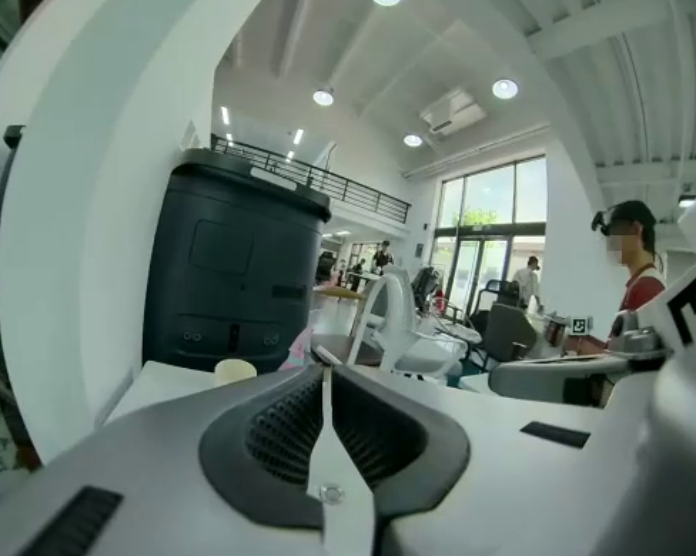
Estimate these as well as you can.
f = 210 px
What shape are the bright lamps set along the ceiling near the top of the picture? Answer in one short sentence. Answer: They are round.
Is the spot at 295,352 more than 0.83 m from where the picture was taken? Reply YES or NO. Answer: NO
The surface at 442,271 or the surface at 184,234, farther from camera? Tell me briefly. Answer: Looks like the surface at 442,271.
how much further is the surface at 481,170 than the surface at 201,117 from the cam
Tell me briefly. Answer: 3.36 m, approximately.
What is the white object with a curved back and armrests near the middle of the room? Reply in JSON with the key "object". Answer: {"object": "chair"}
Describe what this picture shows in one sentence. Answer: A wide-angle view from a gripper shows a bright, high-ceilinged workspace with a large black bin on the left, chairs and desks in the middle, tall windows behind them, and a person wearing a cap on the right.
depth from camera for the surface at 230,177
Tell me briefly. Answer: Somewhere near 0.46 m.
